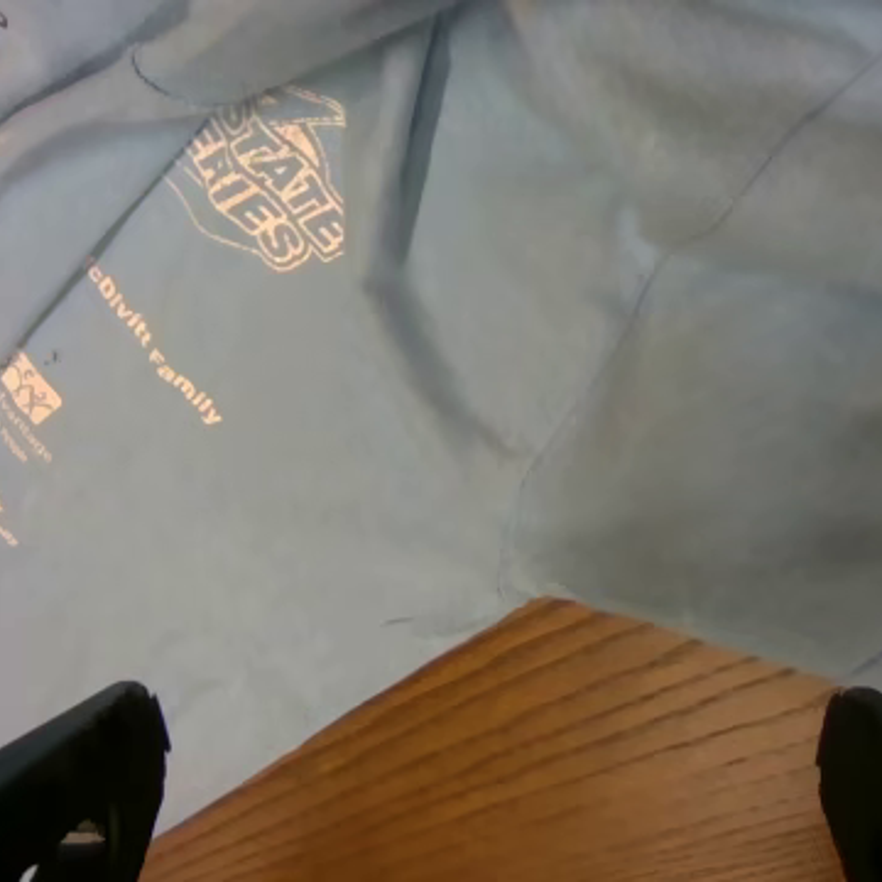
Need the left-right offset of the grey garment at pixel (760, 351) wrt the fingertips. I need it in centimeters.
Answer: right 6.8 centimetres
Suppose you drive the end effector forward by 7 centimetres. Would you still come up short of the grey garment at pixel (760, 351)? Answer yes or no.
Answer: yes
